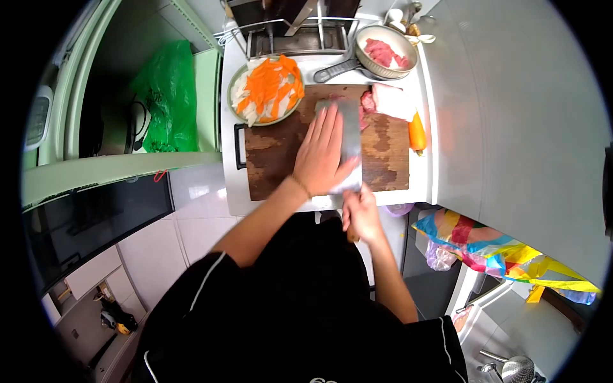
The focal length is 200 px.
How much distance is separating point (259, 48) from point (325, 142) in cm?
37.7

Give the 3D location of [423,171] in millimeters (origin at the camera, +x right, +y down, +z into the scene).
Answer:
(311, -61, 533)

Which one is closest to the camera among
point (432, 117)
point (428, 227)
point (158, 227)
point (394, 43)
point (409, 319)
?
point (409, 319)

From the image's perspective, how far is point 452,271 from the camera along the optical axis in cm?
73.2

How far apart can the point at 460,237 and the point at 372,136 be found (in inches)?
13.91

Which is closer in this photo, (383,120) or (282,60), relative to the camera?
(282,60)

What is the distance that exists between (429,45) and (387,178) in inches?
17.97

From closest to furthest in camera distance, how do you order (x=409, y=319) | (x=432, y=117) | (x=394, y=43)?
(x=409, y=319) → (x=394, y=43) → (x=432, y=117)

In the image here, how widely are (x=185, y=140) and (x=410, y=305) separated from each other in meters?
0.702

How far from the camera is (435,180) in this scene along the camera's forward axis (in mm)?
512

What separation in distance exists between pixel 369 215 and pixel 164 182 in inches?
59.58

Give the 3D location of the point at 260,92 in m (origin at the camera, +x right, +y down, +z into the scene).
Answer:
(-0.139, -0.231, 0.404)

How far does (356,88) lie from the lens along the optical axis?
18.57 inches

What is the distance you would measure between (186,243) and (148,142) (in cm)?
122.8

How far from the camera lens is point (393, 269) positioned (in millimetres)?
354

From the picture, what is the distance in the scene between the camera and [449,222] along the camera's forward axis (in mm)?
472

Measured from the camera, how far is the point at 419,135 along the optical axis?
48.8cm

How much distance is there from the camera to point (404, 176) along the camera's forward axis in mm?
529

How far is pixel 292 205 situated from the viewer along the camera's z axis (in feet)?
1.152

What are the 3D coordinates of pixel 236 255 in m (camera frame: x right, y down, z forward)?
(-0.136, 0.103, 0.287)

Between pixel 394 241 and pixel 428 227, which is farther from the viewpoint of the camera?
pixel 394 241

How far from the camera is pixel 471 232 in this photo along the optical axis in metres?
0.361

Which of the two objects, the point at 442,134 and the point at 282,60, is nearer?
the point at 282,60
